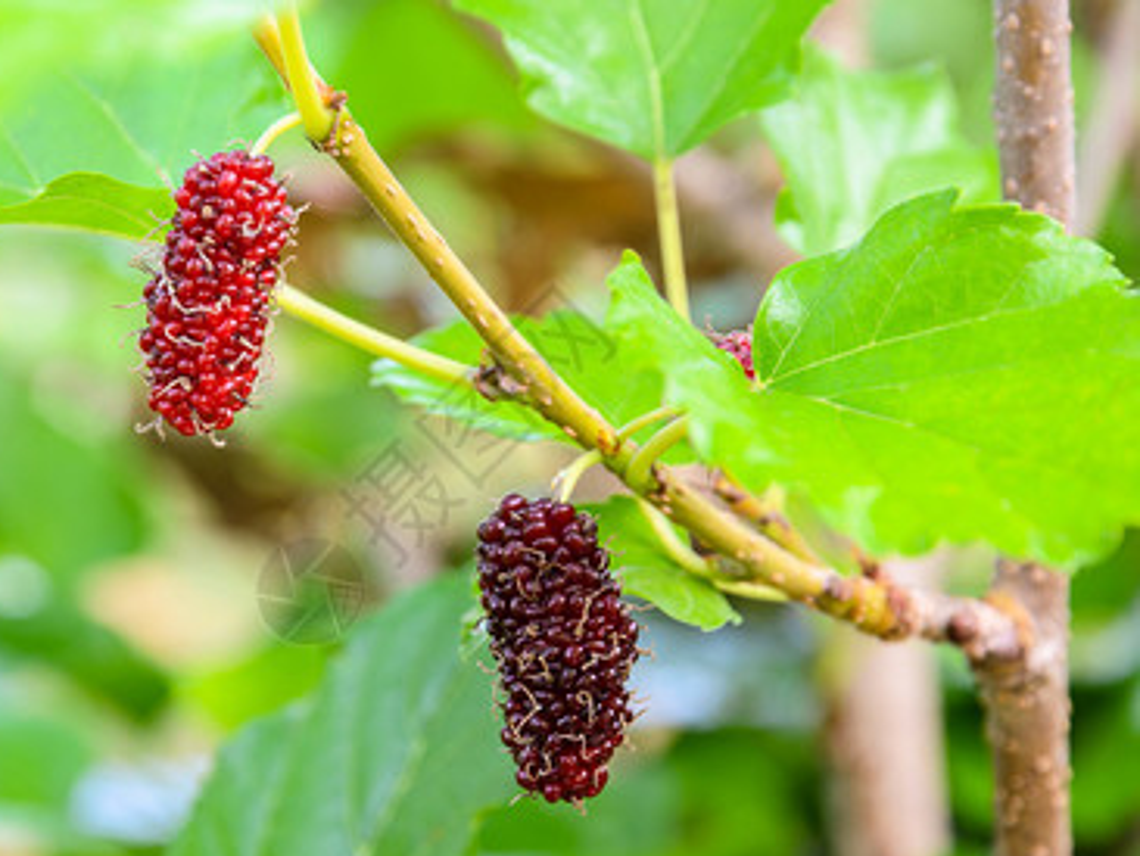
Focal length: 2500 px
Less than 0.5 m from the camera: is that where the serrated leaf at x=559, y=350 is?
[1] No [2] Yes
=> 2
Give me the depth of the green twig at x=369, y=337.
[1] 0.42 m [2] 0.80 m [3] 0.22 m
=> 3
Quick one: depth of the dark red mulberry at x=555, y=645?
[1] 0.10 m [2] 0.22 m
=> 2
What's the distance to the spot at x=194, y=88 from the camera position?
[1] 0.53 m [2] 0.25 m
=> 2
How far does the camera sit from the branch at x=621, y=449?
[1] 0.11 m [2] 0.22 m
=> 2
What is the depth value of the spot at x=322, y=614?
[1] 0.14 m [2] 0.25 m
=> 2
